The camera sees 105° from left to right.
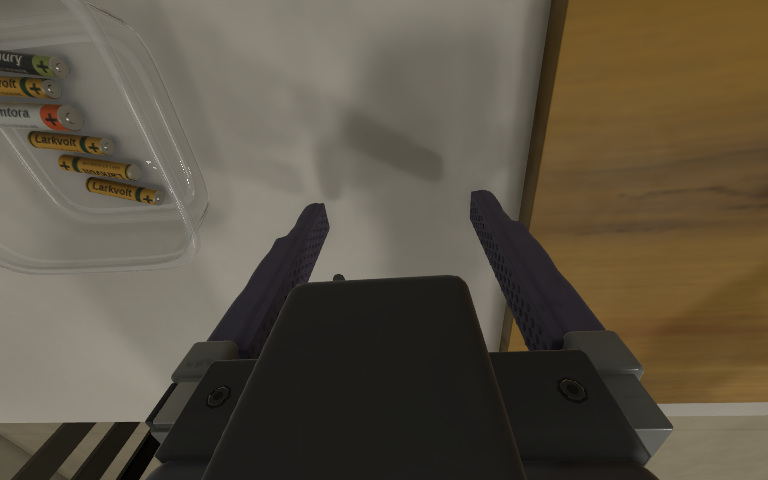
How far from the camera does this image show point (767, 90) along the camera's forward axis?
14.1 cm

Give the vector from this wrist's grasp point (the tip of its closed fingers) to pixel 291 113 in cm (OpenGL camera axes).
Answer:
(-6.2, 5.7, -0.5)

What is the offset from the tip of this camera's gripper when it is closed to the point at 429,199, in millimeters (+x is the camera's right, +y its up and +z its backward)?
(23, 10, -30)

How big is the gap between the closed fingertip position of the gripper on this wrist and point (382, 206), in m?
0.04

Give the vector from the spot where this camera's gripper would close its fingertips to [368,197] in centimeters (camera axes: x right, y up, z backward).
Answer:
(-1.8, 1.2, -3.1)

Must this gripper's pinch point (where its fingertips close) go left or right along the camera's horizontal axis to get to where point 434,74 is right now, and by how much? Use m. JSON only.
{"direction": "right", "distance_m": 0.020}

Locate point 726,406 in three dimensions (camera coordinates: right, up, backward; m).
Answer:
(0.352, -0.171, -0.303)

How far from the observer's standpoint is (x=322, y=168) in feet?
0.62

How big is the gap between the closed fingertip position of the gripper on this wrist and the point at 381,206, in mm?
36

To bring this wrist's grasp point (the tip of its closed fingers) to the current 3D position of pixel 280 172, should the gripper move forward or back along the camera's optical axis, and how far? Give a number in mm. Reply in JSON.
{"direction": "forward", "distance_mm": 24}

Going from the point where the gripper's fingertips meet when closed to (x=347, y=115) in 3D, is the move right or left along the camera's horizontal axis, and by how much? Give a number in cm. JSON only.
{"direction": "left", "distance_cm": 2.9}

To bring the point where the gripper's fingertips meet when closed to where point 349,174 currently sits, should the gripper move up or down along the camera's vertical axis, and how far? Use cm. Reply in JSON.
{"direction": "up", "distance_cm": 2.6}

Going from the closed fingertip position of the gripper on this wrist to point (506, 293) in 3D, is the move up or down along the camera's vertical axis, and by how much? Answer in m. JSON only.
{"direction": "down", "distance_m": 0.036}

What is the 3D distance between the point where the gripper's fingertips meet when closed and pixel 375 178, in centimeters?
3.6

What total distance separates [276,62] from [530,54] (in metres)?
0.13

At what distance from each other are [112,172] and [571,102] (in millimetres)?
267

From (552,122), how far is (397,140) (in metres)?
0.08

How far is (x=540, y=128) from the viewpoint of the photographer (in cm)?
16.0

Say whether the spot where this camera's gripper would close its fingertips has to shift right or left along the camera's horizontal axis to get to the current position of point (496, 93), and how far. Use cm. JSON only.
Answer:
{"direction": "right", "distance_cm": 5.5}

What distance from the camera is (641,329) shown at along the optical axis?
22.6 cm
